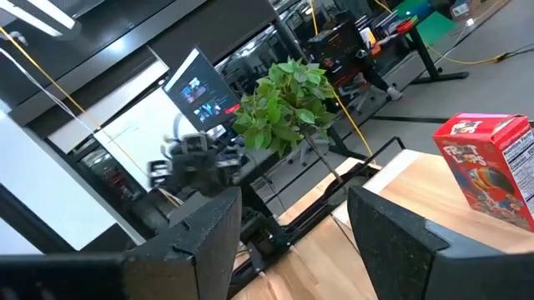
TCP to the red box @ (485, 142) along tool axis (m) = 0.14
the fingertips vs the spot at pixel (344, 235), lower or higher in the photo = higher
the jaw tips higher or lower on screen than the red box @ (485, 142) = lower
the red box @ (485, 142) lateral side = right
